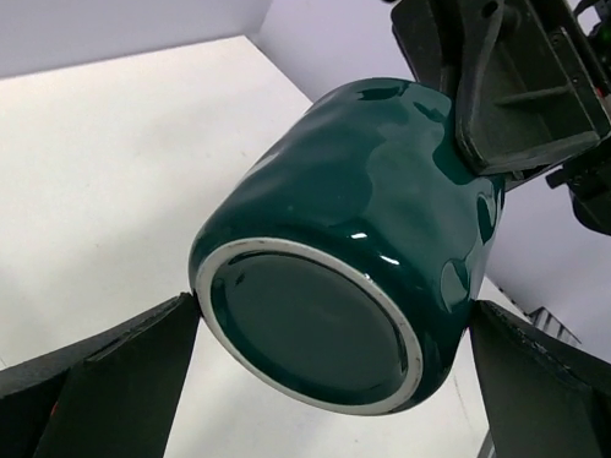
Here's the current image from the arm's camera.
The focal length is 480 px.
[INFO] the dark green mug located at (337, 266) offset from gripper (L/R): 0.003 m to the right
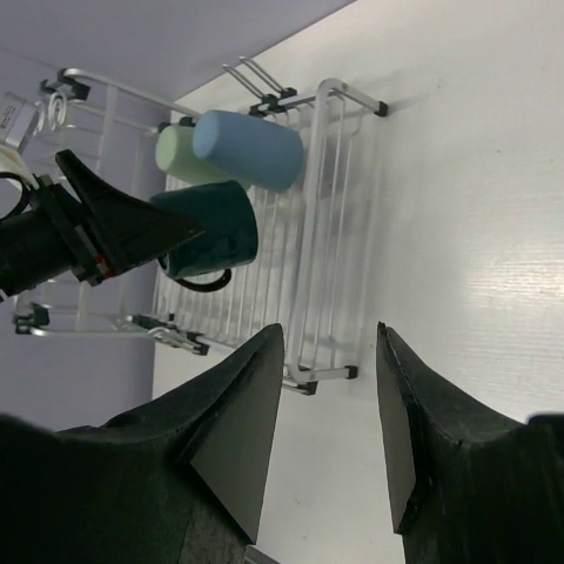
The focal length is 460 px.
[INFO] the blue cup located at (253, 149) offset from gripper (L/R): 0.095 m to the left
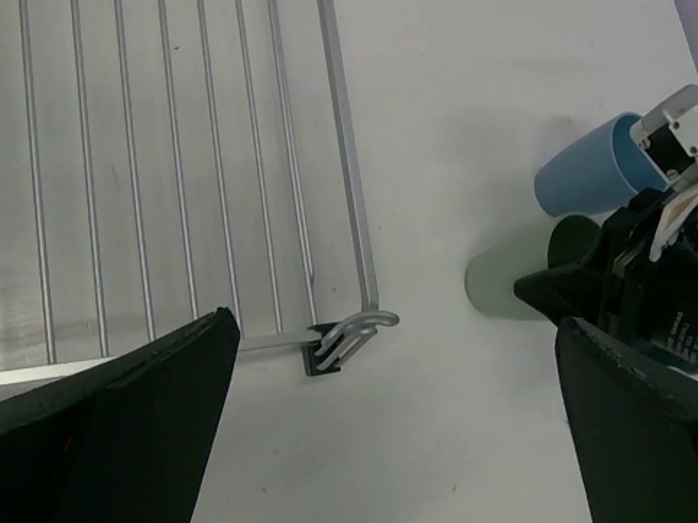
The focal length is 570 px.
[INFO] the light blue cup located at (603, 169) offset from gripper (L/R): 0.156 m to the right
